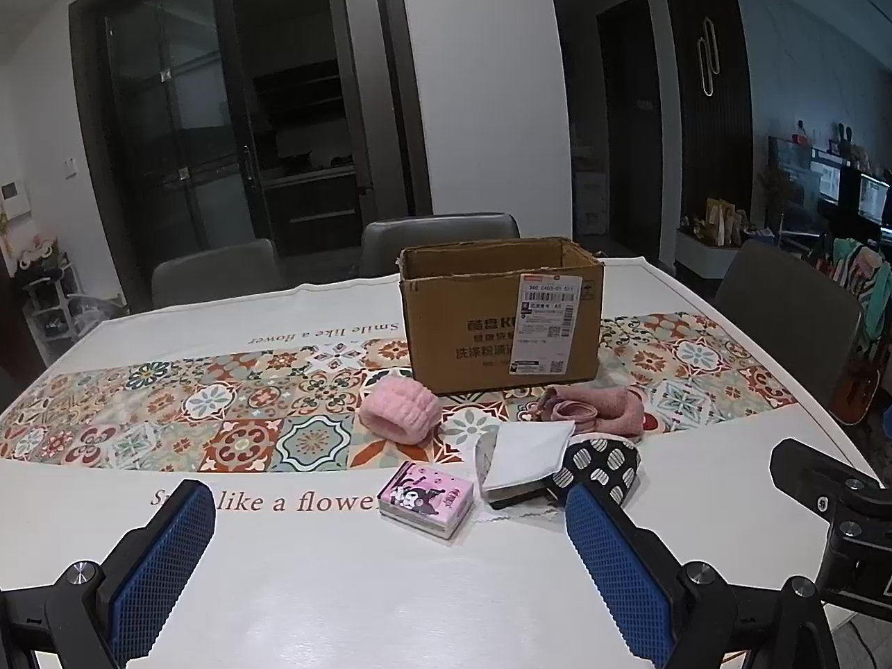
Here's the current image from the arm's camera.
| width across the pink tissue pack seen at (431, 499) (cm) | 7.5 |
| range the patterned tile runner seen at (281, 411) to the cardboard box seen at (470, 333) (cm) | 26.0 |
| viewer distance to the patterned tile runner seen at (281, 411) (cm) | 54.3 |
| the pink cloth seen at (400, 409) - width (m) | 0.075 |
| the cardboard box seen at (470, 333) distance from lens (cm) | 47.7 |
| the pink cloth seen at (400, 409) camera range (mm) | 429 |
